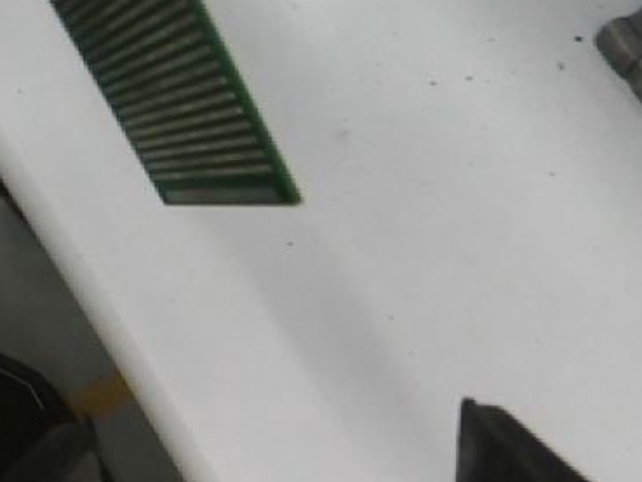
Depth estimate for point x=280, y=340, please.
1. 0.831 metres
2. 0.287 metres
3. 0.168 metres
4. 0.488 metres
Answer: 2
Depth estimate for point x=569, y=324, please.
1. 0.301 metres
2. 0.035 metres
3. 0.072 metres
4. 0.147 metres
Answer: 1
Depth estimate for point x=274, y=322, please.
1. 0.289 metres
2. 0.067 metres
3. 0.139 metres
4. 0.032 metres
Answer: 1
